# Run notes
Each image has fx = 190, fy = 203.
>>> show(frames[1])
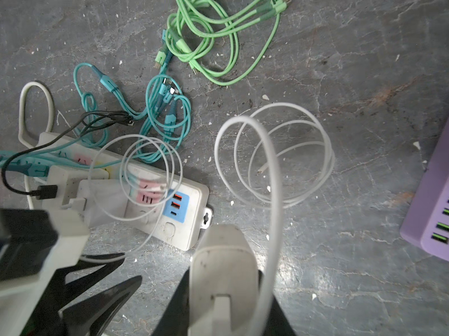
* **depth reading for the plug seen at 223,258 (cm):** 7.3
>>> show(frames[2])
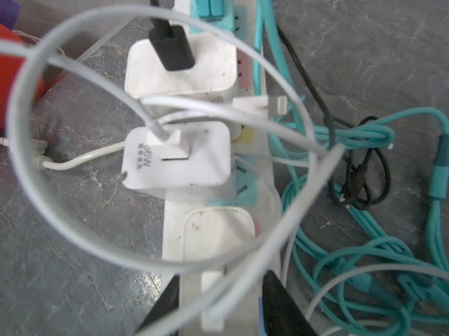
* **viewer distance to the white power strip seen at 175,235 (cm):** 13.1
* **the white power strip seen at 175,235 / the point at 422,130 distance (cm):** 20.0
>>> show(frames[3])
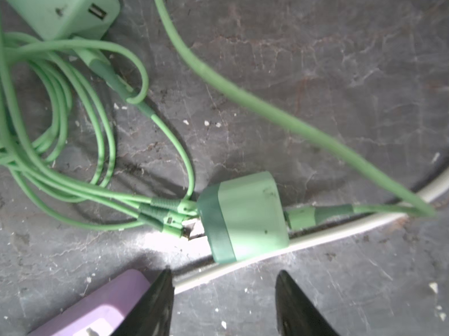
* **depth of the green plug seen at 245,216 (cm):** 10.7
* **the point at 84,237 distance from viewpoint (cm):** 15.4
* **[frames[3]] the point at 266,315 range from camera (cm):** 15.2
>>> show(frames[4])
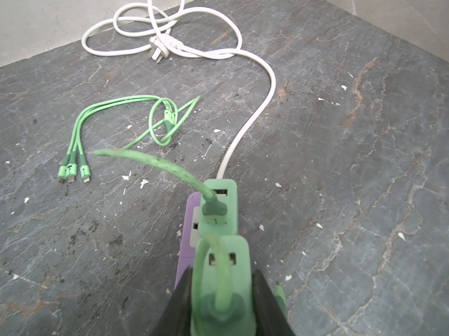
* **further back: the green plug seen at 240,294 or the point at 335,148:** point at 335,148
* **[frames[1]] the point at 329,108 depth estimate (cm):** 21.5
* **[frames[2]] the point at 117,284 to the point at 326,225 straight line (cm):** 17.3
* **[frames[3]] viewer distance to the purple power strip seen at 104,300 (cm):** 13.2
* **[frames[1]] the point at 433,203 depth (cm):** 16.8
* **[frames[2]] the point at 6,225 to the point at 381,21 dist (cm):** 40.2
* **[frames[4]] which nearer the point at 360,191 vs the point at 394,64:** point at 360,191
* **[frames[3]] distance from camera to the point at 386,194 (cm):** 12.0
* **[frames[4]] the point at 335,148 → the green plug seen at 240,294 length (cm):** 22.3
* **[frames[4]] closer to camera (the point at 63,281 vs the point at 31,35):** point at 63,281
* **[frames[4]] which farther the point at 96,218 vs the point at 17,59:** point at 17,59
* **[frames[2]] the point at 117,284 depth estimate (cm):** 15.9
